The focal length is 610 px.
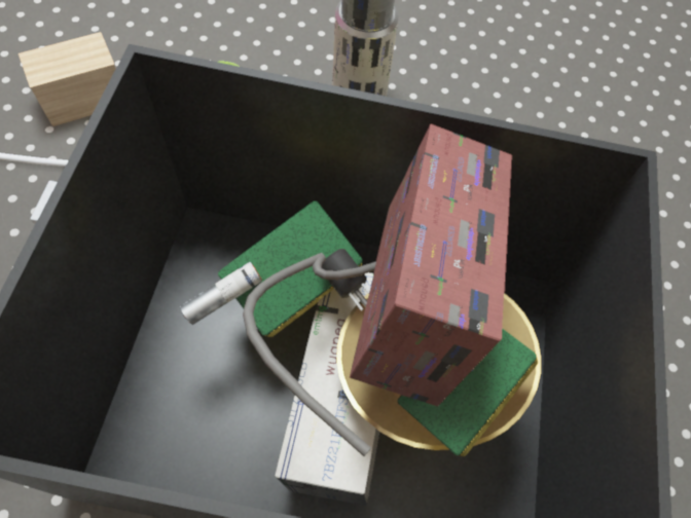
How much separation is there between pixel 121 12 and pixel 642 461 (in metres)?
0.755

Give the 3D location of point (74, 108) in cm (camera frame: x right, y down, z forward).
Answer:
(-29.7, -16.5, 68.9)

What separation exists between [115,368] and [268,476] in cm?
16.5

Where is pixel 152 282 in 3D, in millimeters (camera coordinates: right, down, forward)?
(-184, 22, 598)

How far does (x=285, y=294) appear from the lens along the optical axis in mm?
506

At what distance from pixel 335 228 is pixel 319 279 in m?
0.044

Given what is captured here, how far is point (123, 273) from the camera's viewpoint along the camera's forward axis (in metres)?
0.527

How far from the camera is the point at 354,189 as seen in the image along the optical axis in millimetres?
560

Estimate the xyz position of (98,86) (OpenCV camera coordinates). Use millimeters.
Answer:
(-267, -186, 678)

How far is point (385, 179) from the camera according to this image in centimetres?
53.6

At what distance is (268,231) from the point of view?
0.646 meters

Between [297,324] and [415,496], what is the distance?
19.2 cm

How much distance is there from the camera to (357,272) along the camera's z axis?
18.60 inches

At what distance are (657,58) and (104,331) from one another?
750 millimetres

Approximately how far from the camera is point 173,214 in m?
0.616

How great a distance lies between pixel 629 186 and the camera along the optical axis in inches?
18.30

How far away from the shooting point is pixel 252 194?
60.5 cm

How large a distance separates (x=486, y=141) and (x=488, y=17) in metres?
0.429
